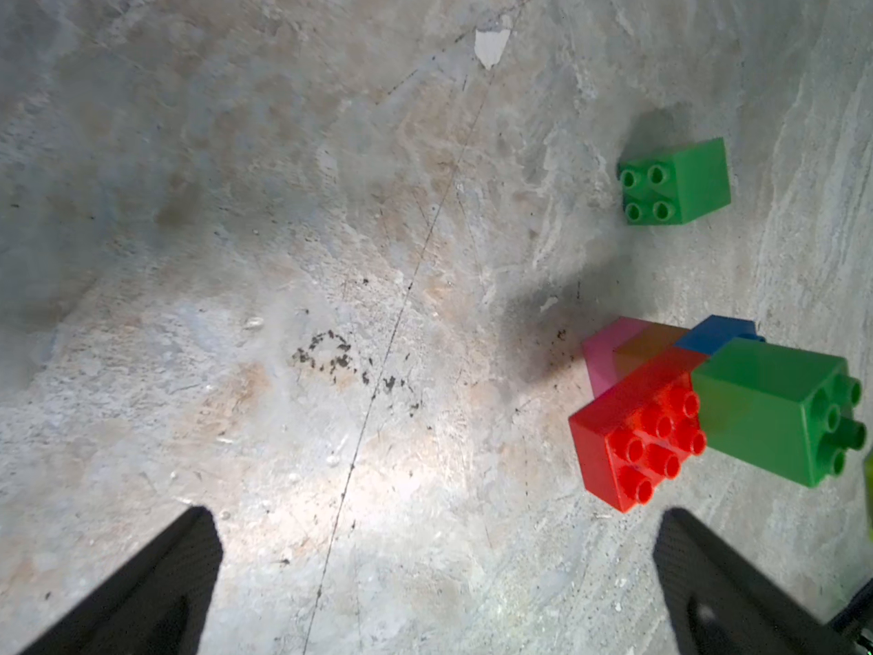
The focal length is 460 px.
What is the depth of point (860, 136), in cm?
36.2
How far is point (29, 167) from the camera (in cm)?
13.4
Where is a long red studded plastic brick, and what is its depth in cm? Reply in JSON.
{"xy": [635, 430], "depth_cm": 17.1}
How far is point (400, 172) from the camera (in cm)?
18.6
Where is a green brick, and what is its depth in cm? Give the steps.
Location: (777, 395)
Edges: (766, 469), (791, 348)
Size in the image = √((791 - 766)² + (469 - 348)²) = 124 px
Physical size ≈ 4.3 cm
Depth = focal length · physical size / size in the image = 460 · 4.3 / 124 = 16.0 cm
